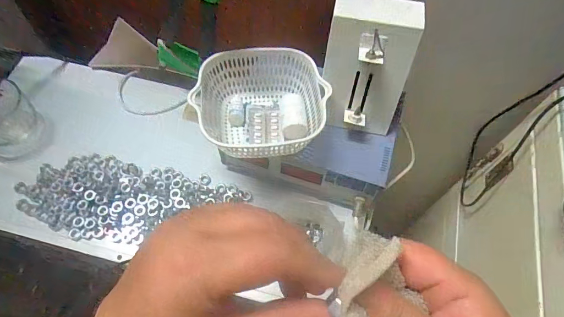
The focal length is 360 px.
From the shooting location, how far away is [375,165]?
1.744 feet

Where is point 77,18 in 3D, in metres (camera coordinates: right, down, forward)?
(-0.391, -0.266, 0.710)

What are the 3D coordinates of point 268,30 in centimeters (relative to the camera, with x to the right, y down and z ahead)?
(-2.8, -26.9, 77.7)

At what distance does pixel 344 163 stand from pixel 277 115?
12.3cm

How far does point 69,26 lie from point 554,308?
880 millimetres

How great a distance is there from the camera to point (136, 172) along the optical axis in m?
0.603

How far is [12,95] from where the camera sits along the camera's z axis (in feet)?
2.073

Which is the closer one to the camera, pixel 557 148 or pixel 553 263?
pixel 553 263

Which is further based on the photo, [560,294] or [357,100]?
[357,100]

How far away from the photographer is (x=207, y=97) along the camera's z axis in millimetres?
537

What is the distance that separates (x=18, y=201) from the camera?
59.1cm

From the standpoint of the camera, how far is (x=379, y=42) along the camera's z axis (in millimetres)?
452

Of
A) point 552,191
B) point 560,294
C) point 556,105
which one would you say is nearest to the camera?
point 560,294

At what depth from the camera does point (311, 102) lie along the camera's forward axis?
0.530m

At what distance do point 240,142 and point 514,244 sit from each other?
42.0 centimetres

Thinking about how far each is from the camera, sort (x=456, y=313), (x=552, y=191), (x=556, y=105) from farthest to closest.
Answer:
(x=556, y=105) > (x=552, y=191) > (x=456, y=313)

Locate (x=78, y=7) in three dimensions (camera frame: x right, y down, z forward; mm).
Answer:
(-386, -287, 708)

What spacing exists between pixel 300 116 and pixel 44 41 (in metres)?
0.517

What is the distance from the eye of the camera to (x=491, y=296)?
0.576 ft

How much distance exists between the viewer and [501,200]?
22.94 inches

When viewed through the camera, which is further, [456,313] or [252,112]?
[252,112]

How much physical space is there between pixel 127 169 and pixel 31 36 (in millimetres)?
319

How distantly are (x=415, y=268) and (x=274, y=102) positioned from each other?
1.408 ft
